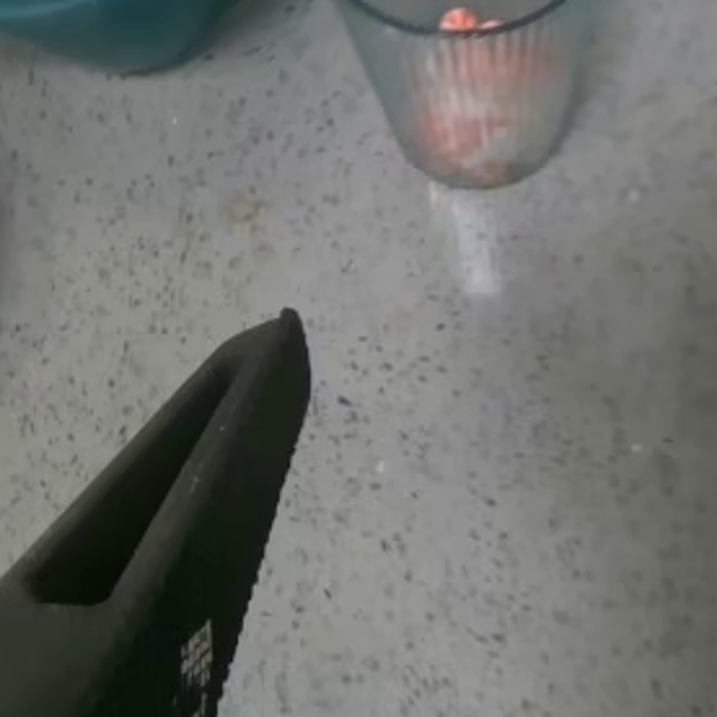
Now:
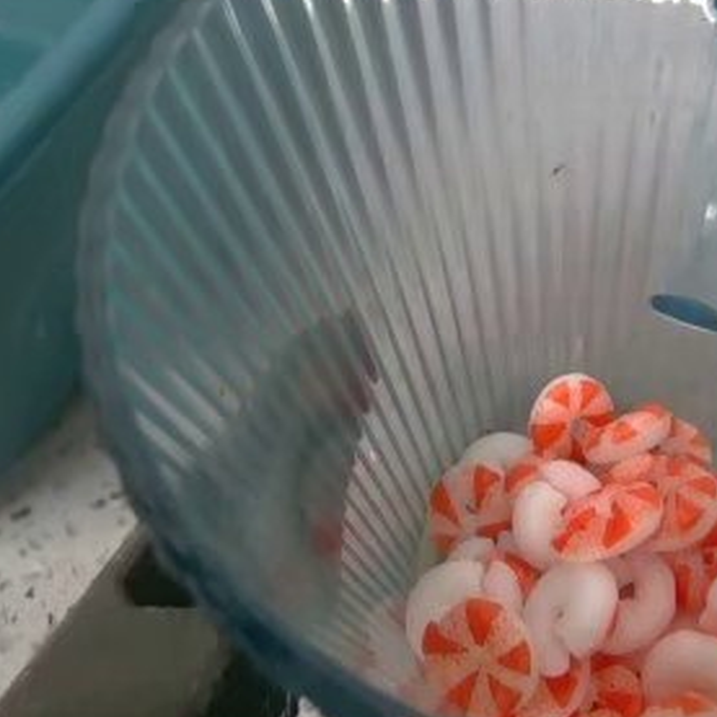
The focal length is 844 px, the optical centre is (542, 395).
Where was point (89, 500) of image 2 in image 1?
[239, 52]
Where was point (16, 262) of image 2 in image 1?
out of view
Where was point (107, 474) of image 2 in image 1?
[246, 40]
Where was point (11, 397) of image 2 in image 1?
out of view
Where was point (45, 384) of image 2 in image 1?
out of view
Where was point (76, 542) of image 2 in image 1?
[235, 71]
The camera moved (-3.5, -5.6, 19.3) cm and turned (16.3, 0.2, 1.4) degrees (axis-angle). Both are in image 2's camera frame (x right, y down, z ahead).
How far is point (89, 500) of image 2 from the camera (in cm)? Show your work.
Same point in image 1: (239, 52)
Lens distortion: small
With the camera's turn undone = (239, 52) rotated by (-16.3, -0.2, -1.4) degrees = (251, 316)
Disparity in y = 316 - 500 = -184 px
Pixels from centre = 316 - 395 = -79 px
Depth = (focal length * move down - pixels from centre * move ahead) / disparity = (844 * (-5.6) - (-79) * 19.3) / (-184) = (-4726.4 - (-1524.7)) / (-184) = -3201.7 / (-184) = 17.4 cm
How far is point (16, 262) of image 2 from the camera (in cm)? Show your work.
Same point in image 1: out of view, so can't triangulate
Depth by eye: about 11.7 cm
